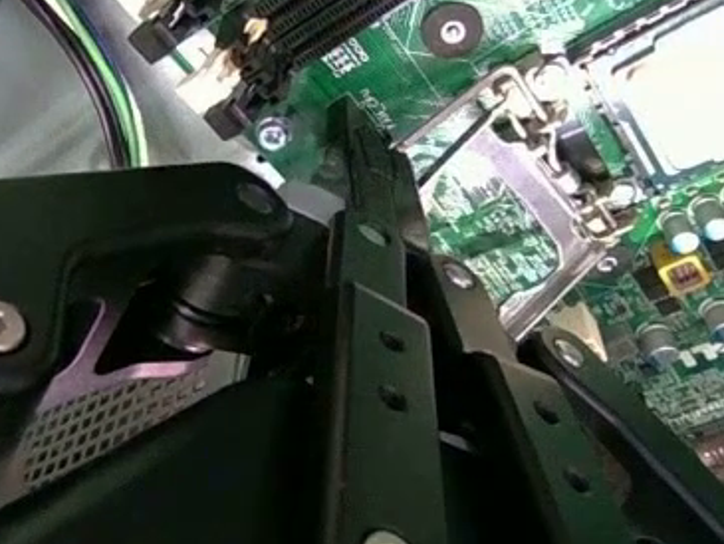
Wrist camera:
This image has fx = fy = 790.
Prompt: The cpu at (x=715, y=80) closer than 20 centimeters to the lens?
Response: yes

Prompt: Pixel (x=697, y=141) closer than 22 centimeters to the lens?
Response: yes

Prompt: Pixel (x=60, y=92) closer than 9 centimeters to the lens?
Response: no

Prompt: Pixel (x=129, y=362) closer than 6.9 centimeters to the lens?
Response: no

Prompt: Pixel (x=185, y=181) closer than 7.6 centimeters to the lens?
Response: no

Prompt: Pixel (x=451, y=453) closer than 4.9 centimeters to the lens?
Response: no

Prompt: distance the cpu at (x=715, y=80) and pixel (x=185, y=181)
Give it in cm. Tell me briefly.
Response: The distance from the cpu at (x=715, y=80) to pixel (x=185, y=181) is 10 centimeters.

